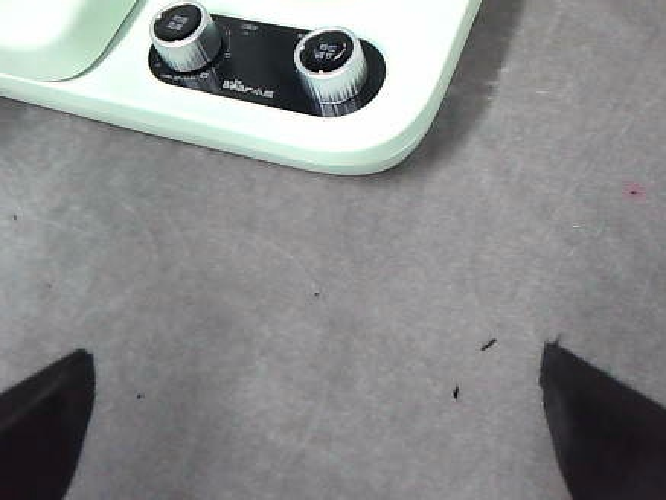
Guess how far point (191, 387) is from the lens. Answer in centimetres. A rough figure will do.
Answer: Roughly 34 cm.
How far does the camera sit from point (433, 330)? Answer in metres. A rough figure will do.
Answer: 0.33 m or so.
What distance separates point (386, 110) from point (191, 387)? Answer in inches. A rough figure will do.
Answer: About 7 in apart.
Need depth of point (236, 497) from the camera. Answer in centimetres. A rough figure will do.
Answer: About 32 cm.
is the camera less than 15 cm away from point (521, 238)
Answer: Nope
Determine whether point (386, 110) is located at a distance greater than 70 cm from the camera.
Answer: Nope
